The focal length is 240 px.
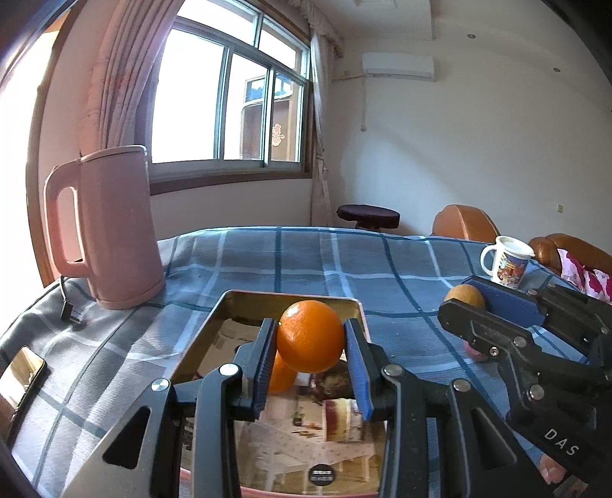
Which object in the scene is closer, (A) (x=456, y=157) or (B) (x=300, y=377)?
(B) (x=300, y=377)

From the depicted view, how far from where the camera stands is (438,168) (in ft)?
6.78

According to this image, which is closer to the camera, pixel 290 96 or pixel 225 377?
pixel 225 377

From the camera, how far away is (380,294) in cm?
34.7

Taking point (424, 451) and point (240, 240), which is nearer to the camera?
point (424, 451)

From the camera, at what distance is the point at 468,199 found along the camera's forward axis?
202.0 centimetres

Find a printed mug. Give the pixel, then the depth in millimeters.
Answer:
(506,262), 357 millimeters

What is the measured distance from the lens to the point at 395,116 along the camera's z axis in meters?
2.06

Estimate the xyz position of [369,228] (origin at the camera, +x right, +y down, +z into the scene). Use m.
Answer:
(0.577, -0.336, 2.142)

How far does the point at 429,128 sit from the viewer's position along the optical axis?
1.95m

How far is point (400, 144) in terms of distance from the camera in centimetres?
216.5

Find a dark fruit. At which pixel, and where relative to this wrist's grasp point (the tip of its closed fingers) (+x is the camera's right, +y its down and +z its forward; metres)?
(331, 381), offset (0.018, 0.056, 0.036)

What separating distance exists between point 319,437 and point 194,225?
4.252 ft

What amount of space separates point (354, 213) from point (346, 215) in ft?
0.28

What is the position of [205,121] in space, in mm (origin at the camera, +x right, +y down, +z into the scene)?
(-637, -886, 1171)

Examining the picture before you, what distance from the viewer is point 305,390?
18.6 cm

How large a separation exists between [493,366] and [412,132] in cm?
256.2

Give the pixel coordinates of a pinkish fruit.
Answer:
(474, 353)

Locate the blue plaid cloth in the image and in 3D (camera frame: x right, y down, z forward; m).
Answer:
[306,260], at (-0.002, -0.006, 0.406)

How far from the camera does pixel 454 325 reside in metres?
0.10

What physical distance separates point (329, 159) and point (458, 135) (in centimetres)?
153.6

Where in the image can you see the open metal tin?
(290, 298)

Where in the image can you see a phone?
(23, 373)
